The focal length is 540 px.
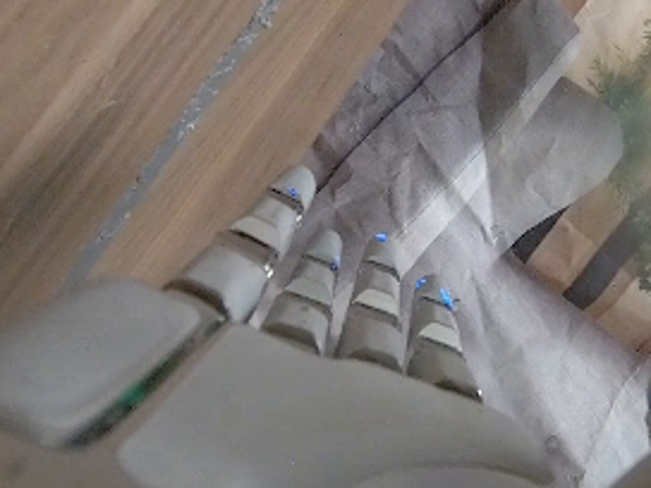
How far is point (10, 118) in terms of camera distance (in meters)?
0.178

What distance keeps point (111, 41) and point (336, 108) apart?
344 mm

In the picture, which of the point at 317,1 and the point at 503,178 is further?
the point at 503,178

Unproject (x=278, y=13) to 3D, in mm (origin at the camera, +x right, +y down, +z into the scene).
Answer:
(-22, -113, 288)

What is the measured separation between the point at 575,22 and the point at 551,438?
0.385 meters

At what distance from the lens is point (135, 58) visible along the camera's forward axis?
21.0 cm

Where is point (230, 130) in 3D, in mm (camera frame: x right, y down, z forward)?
(-52, -62, 326)

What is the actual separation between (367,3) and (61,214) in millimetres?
278

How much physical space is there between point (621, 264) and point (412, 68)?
0.280 metres

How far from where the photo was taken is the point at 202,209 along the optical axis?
0.366 metres

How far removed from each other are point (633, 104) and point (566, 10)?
0.110m

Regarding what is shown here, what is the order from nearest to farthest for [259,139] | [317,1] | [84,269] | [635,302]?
[84,269], [317,1], [259,139], [635,302]

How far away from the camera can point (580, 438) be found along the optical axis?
1.647ft

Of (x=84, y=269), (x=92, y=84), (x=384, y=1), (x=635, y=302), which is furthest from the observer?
(x=635, y=302)

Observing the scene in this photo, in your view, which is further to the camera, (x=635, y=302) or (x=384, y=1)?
(x=635, y=302)

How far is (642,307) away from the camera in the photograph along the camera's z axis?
0.496 metres

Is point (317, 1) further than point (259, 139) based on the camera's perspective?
No

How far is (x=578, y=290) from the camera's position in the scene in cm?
51.6

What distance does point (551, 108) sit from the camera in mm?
506

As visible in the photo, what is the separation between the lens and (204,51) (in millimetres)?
248

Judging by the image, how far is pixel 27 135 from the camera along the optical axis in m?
0.188

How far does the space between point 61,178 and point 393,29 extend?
39.6cm

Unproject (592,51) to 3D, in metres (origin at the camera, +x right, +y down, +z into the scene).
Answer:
(0.268, -0.179, 0.494)
